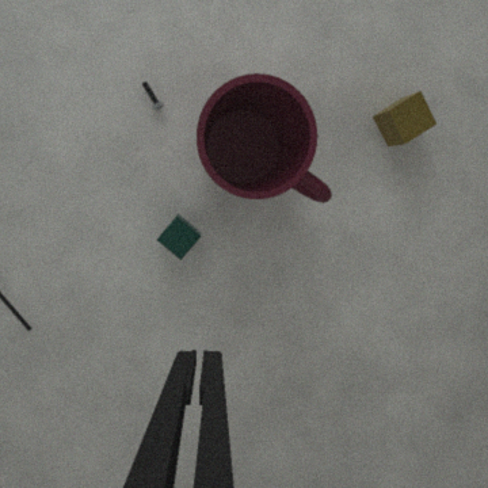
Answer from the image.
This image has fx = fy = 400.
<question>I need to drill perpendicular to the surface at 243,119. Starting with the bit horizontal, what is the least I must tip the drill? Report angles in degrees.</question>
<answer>approximately 90 deg</answer>
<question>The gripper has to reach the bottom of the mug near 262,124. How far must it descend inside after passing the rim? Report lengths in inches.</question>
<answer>approximately 3.1 inches</answer>
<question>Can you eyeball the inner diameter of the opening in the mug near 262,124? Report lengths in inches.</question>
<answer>approximately 2.6 inches</answer>
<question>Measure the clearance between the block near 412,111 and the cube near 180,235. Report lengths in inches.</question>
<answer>approximately 6.9 inches</answer>
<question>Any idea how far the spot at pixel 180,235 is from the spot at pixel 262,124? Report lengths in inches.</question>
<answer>approximately 4.4 inches</answer>
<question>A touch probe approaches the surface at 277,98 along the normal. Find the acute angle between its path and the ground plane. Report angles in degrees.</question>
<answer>approximately 2 deg</answer>
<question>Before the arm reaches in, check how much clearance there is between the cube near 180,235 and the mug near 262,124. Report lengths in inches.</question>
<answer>approximately 1.6 inches</answer>
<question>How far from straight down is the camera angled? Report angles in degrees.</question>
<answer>approximately 12 deg</answer>
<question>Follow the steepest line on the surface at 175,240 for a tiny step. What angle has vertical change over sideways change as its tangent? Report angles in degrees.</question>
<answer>approximately 0 deg</answer>
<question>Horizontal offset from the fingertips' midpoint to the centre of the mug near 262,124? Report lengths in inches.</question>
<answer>approximately 3.6 inches</answer>
